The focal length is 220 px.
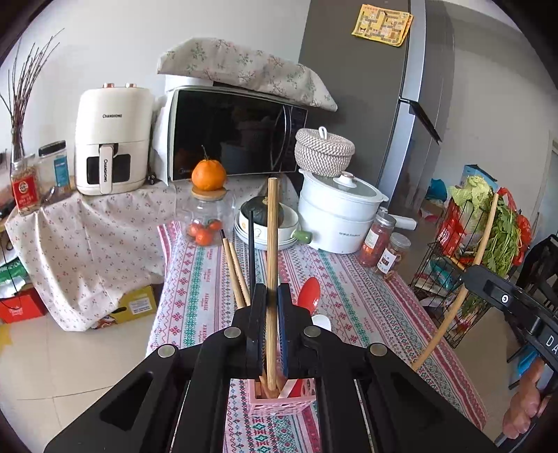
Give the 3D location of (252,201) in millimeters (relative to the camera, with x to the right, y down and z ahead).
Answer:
(-50, -83, 525)

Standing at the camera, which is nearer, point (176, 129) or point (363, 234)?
point (176, 129)

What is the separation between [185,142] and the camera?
0.476 meters

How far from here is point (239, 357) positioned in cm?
6.8

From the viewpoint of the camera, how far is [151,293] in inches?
23.17

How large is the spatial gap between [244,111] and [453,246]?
722mm

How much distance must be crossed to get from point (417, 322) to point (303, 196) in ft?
1.438

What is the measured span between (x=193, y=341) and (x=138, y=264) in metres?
0.433

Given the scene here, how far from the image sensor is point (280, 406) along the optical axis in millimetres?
183

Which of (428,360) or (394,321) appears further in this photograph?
(394,321)

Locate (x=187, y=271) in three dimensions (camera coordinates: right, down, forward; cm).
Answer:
(-17.7, 7.6, 41.7)

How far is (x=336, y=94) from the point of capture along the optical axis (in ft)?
2.389

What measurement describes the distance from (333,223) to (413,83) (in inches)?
23.65

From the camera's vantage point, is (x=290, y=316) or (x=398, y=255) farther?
(x=398, y=255)

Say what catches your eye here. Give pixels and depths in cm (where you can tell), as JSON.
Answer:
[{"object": "red spoon", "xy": [309, 290], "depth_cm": 22.8}, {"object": "bamboo chopstick", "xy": [272, 278], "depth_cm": 13.7}, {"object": "pink basket", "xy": [279, 406]}]

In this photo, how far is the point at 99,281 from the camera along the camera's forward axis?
0.464m

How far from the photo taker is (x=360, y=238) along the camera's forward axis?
54.9cm

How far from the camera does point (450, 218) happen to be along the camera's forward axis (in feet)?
1.560
